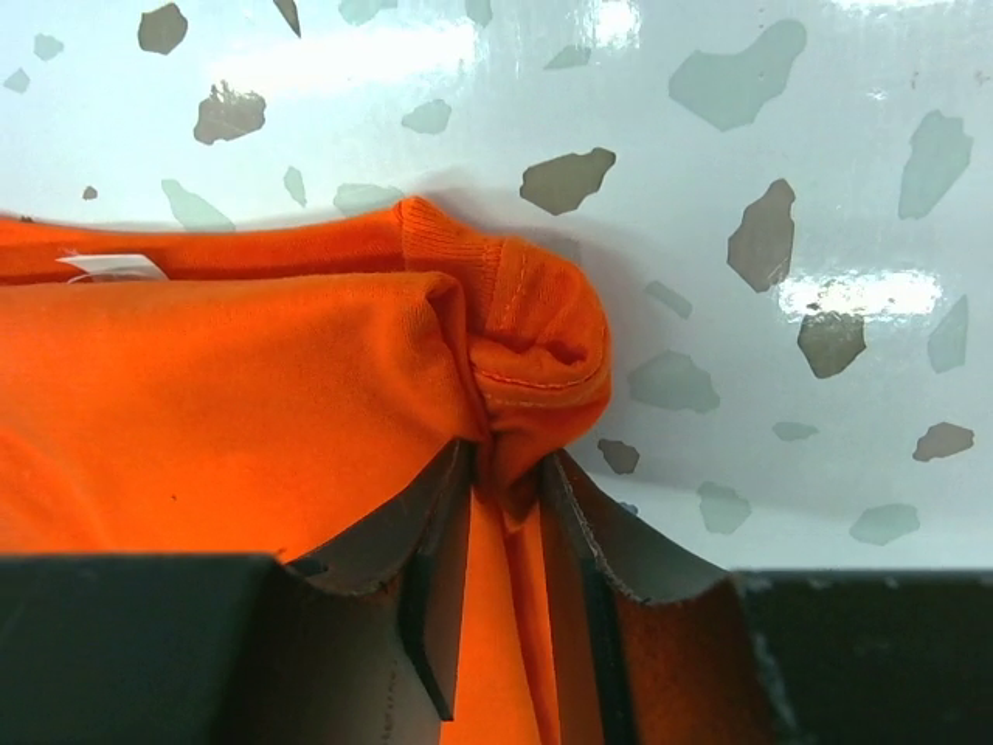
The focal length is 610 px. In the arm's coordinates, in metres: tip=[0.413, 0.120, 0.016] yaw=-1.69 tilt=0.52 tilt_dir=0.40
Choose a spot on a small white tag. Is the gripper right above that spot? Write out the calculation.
Small white tag: pixel (101, 264)
Going straight down, the gripper lands at: (503, 455)
Error right in the picture ~ -0.107 m
Error up in the picture ~ 0.042 m
Picture right, in the arm's axes = (cos(yaw), sin(yaw)) = (cos(-1.69), sin(-1.69)) = (-0.119, -0.993)
Picture up, in the arm's axes = (-sin(yaw), cos(yaw)) = (0.993, -0.119)
Move = error right * picture right + error up * picture up = -0.107 * (-0.119, -0.993) + 0.042 * (0.993, -0.119) = (0.054, 0.101) m
Goal = tip + move = (0.413, 0.120) + (0.054, 0.101) = (0.467, 0.221) m
Distance to move = sqrt(0.054**2 + 0.101**2) = 0.115 m
Lined up (within 0.02 m)? 0.115 >= 0.02, so no
